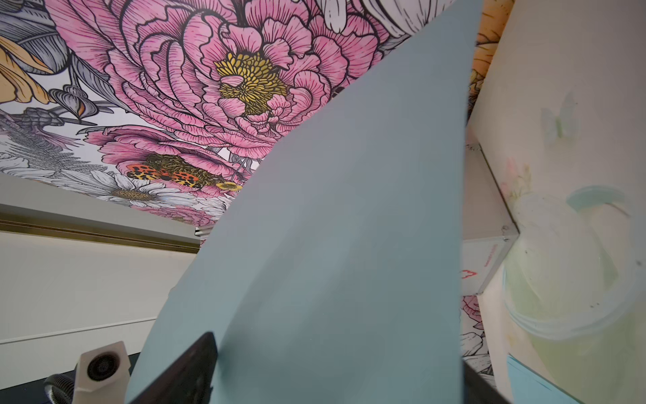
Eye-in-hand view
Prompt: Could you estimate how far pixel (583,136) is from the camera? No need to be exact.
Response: 169 mm

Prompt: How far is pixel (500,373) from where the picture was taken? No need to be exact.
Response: 429 mm

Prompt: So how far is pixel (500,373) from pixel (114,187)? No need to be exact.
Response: 937 mm

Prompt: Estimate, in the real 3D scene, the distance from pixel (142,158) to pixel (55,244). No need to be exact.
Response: 1304 mm

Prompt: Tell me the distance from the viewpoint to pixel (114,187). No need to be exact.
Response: 570 mm

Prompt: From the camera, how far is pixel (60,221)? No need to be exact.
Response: 1223 mm

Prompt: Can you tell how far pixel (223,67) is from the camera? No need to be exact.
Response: 269 mm

